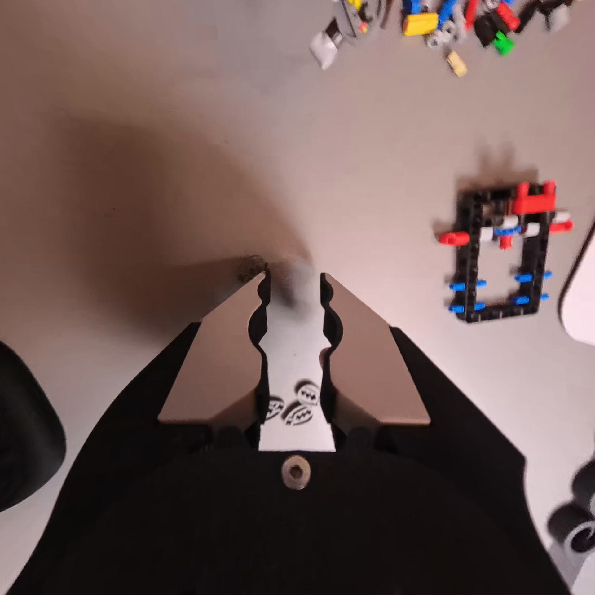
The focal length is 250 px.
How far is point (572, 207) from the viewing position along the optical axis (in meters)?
0.171

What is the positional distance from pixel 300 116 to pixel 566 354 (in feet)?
0.864

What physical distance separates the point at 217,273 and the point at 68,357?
0.111 metres

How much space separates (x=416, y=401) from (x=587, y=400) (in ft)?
0.845

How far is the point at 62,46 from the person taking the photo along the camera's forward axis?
0.128 m

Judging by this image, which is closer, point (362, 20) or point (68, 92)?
point (362, 20)

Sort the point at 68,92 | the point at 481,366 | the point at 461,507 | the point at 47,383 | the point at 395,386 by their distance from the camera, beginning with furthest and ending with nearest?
the point at 481,366 > the point at 47,383 > the point at 68,92 > the point at 395,386 > the point at 461,507

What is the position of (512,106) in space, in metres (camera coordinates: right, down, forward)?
(0.133, -0.118, 0.154)

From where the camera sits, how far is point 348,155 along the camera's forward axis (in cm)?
15.2

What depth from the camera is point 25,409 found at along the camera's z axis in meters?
0.153

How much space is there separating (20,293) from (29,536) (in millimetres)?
185

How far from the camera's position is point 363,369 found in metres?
0.076

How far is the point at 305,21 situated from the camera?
136 mm

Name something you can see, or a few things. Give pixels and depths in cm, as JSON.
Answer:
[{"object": "blurred dark disc", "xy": [253, 266], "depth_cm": 16.0}]

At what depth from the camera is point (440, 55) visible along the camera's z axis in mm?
145

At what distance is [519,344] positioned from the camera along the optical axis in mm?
190

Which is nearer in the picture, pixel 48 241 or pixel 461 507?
pixel 461 507

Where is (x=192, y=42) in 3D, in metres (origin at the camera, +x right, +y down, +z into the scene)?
(-0.056, -0.136, 0.133)
